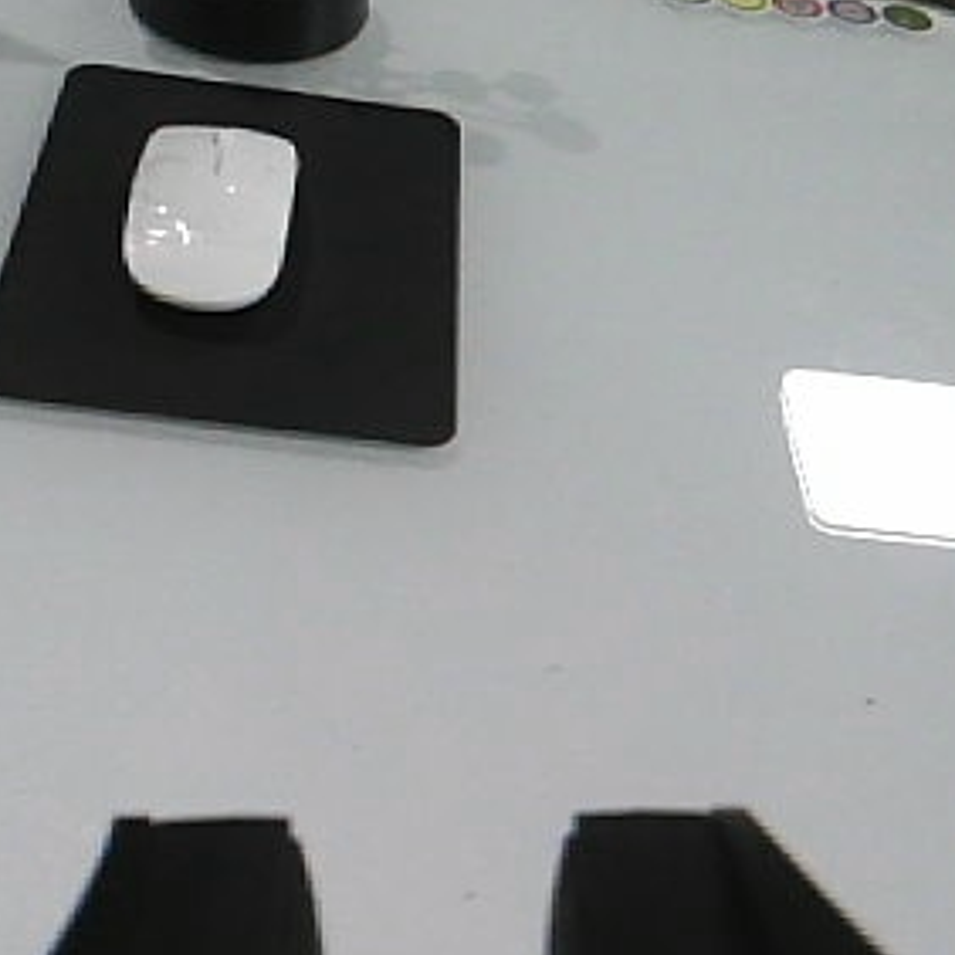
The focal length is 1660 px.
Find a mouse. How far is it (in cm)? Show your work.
Location: (215, 187)
Edges: (131, 205), (285, 229)
Apparent size = sqrt((285 - 131)^2 + (229 - 205)^2) = 156 px
Physical size ≈ 5.6 cm
Distance = focal length * physical size / apparent size = 1660 * 5.6 / 156 = 59.6 cm
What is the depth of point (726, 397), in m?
0.60
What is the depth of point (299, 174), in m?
0.66
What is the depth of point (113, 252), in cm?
60.8
